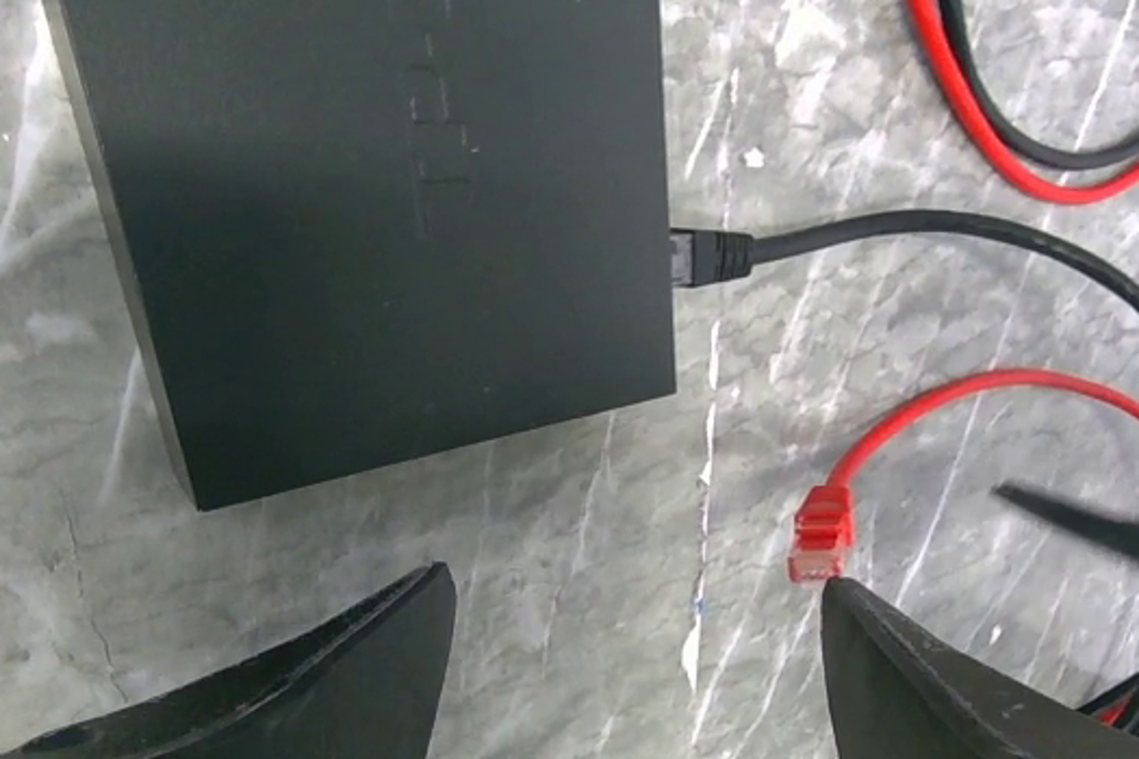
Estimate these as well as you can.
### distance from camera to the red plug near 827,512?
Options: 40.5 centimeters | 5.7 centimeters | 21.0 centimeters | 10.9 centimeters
21.0 centimeters

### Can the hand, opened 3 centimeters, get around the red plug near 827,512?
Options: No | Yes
Yes

